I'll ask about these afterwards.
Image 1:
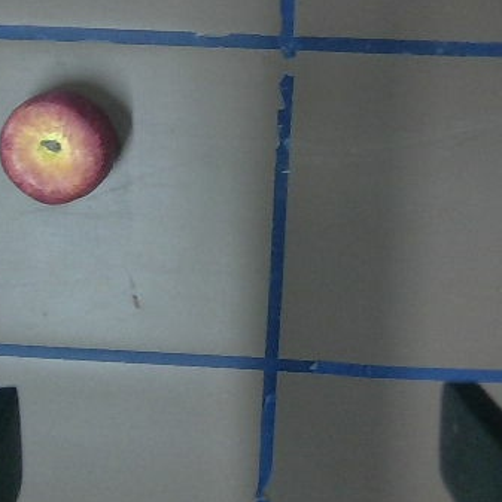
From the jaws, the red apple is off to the left as seen in the photo.
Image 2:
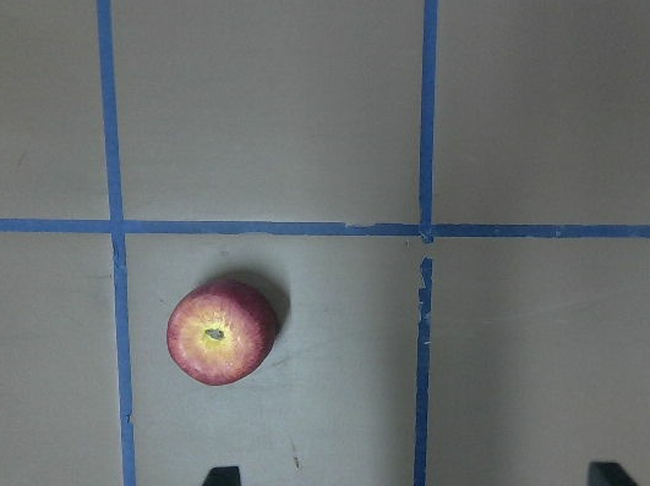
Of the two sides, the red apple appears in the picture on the left.
